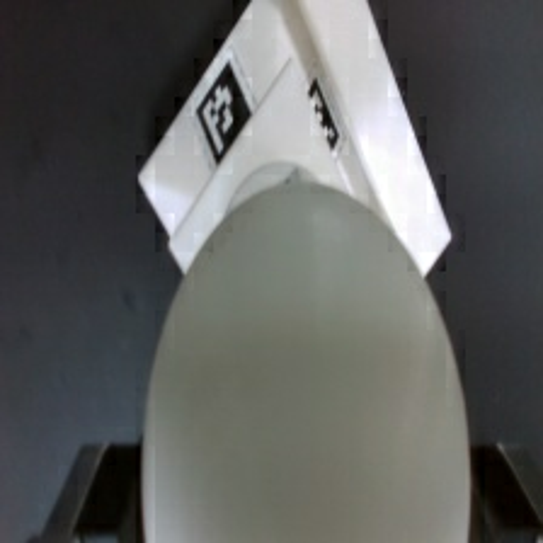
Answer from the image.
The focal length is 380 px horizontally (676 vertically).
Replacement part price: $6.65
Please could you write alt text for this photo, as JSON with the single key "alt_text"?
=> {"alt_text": "A smooth, pale grey domed object in front of white angular pieces with black-and-white markers, on a dark surface."}
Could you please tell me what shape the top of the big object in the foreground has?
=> Rounded, like a dome
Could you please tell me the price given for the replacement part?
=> $6.65
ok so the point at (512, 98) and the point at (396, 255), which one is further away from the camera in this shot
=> point at (512, 98)
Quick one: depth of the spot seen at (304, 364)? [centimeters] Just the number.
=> 6.7
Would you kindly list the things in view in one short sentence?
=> There is a large smooth pale grey domed object, white angular pieces with black-and-white square markers, dark parts at the lower edges and a dark surface.
